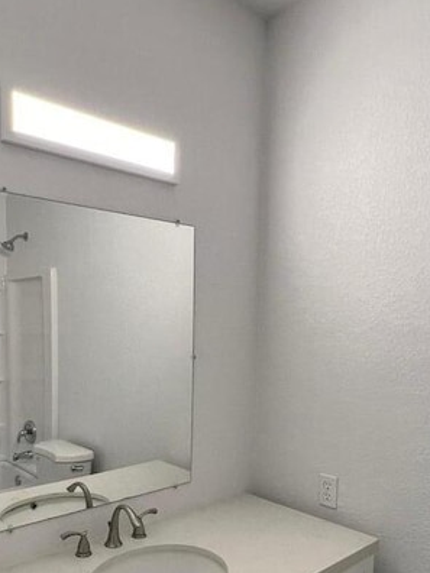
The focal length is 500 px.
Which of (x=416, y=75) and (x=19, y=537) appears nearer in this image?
(x=19, y=537)

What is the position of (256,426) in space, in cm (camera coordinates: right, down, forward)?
(16, 56, 191)

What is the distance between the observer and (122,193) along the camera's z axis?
5.13 ft

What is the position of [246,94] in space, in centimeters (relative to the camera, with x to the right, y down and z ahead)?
(9, -67, 198)

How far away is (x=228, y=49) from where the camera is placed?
1.91 metres

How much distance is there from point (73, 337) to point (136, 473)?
1.64 feet

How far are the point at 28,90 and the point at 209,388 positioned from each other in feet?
3.53

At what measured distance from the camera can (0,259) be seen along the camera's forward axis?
4.12ft

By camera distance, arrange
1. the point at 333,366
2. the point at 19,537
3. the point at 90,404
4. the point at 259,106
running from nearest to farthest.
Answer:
the point at 19,537
the point at 90,404
the point at 333,366
the point at 259,106

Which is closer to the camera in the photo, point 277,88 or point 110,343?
point 110,343

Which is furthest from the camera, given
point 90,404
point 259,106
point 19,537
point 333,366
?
point 259,106

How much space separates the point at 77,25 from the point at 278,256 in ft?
3.20

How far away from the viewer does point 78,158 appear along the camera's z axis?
144cm

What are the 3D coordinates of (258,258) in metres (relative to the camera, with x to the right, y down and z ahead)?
(0.15, -0.09, 2.00)

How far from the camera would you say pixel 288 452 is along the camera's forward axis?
1.80 metres

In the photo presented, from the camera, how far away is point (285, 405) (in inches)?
71.9

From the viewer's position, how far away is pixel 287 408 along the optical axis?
71.6 inches

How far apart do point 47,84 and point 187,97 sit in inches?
20.2

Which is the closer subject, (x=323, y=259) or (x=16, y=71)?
(x=16, y=71)

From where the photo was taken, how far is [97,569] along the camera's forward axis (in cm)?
122

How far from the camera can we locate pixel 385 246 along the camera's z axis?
1648mm

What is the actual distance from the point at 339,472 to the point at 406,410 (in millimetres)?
313

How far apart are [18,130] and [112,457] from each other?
97 cm
